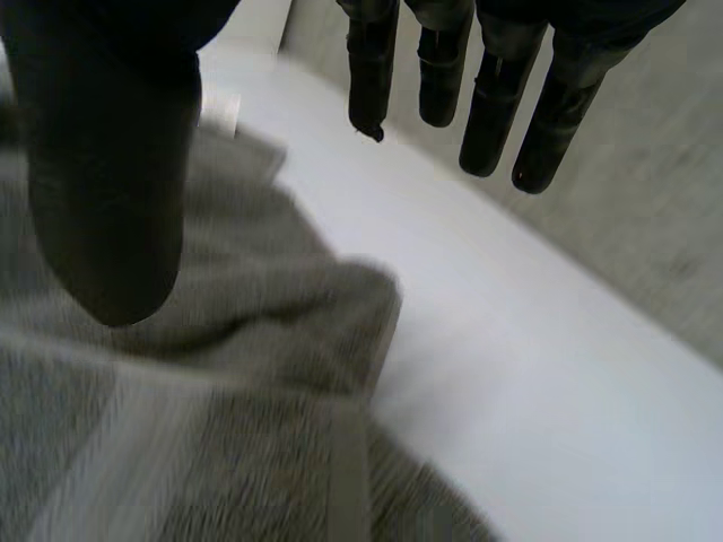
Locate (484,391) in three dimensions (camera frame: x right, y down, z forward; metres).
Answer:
(0.094, 0.092, 0.329)

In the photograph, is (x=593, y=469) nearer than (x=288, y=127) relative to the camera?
Yes

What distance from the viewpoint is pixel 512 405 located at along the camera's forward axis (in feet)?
1.077

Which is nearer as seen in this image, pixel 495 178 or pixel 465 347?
pixel 465 347

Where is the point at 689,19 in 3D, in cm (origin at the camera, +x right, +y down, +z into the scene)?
(34.9, -26.1, 46.5)

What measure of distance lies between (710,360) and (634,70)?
0.344 metres

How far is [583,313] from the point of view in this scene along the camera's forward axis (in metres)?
0.486

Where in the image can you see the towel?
[226, 372]

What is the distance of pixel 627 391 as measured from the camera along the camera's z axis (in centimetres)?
39.8

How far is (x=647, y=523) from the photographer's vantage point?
284 millimetres

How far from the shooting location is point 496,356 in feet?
1.209

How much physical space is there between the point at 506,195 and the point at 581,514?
1.475ft

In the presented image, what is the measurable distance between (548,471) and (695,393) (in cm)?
25.9

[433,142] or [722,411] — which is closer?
[722,411]

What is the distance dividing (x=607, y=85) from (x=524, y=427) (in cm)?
43.1

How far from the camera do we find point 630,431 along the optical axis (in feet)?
1.160

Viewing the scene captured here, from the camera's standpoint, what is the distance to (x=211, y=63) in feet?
2.272

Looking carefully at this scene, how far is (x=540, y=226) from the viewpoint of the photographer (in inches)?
24.03
